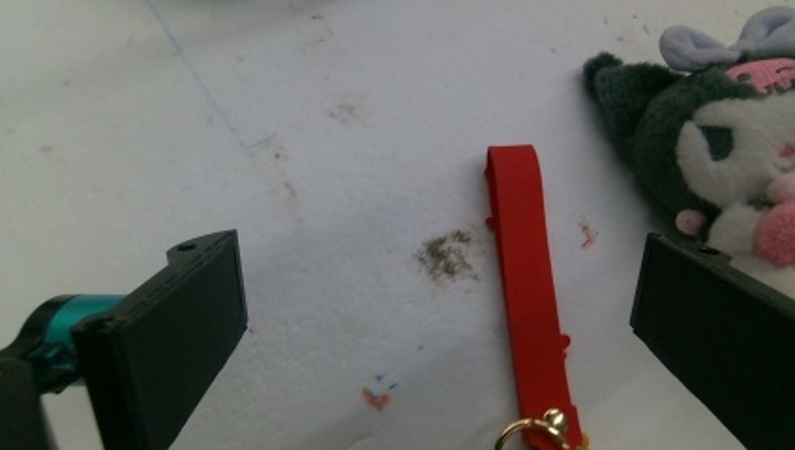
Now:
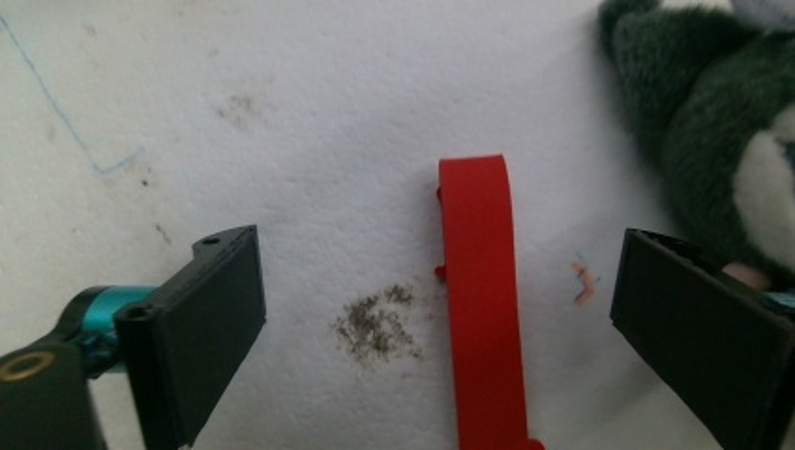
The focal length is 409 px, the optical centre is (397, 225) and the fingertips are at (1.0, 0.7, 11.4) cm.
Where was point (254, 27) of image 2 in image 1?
[354, 63]
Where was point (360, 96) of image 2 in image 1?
[428, 110]
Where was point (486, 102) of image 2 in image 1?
[513, 119]
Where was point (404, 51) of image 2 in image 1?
[456, 85]
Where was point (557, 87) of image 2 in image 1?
[560, 112]
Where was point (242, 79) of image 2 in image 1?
[346, 95]
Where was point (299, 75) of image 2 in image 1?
[386, 95]
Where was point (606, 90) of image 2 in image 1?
[592, 116]
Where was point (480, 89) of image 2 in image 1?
[509, 110]
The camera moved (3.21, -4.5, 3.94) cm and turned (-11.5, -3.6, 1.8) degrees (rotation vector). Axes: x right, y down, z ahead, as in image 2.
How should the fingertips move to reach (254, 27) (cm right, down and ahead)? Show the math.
Same point in image 1: (354, 63)
Lens distortion: small
Corrected for the turn = (354, 63) rotated by (11.5, 3.6, -1.8) degrees = (370, -39)
Parallax in x = 370 - 254 = 116 px
Pixels from centre = 370 - 397 = -27 px
Depth = (focal length * move right - pixels from centre * move ahead) / parallax = (409 * 3.21 - (-27) * 3.94) / 116 = (1312.89 - (-106.38)) / 116 = 1419.27 / 116 = 12.2 cm
Right of the camera = (x - centre x) * depth / focal length = (254 - 397) * 12.2 / 409 = -4.3 cm
Down from the camera = (y - centre y) * depth / focal length = (27 - 225) * 12.2 / 409 = -5.9 cm
Offset = (right, down, depth) - fingertips = (-4.3, -5.9, 12.2) - (1.0, 0.7, 11.4) = (-5.3, -6.6, 0.8) cm
Would the fingertips close on that exact spot? no
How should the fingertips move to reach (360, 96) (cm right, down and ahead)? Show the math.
Same point in image 1: (428, 110)
Lens distortion: small
Corrected for the turn = (428, 110) rotated by (11.5, 3.6, -1.8) degrees = (452, 12)
Parallax in x = 452 - 360 = 92 px
Pixels from centre = 452 - 397 = 55 px
Depth = (focal length * move right - pixels from centre * move ahead) / parallax = (409 * 3.21 - 55 * 3.94) / 92 = (1312.89 - 216.7) / 92 = 1096.19 / 92 = 11.9 cm
Right of the camera = (x - centre x) * depth / focal length = (360 - 397) * 11.9 / 409 = -1.1 cm
Down from the camera = (y - centre y) * depth / focal length = (96 - 225) * 11.9 / 409 = -3.8 cm
Offset = (right, down, depth) - fingertips = (-1.1, -3.8, 11.9) - (1.0, 0.7, 11.4) = (-2.1, -4.5, 0.5) cm
Would the fingertips close on that exact spot? no
